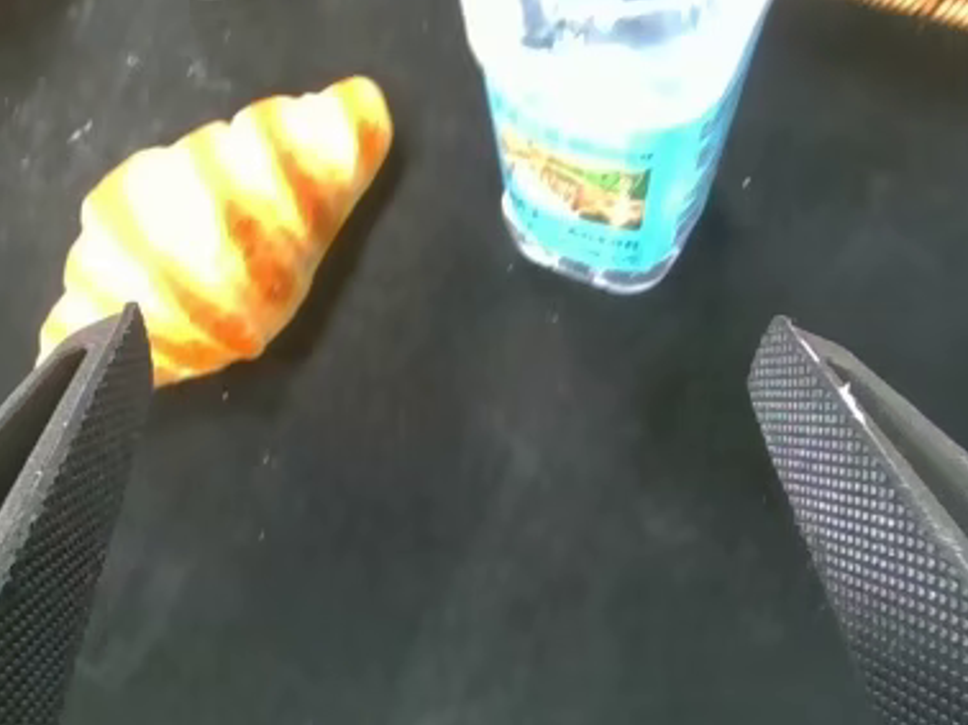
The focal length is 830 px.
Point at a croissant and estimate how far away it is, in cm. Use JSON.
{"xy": [226, 219], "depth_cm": 26.1}
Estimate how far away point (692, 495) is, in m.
0.247
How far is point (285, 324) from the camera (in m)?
0.288
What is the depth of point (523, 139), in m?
0.198
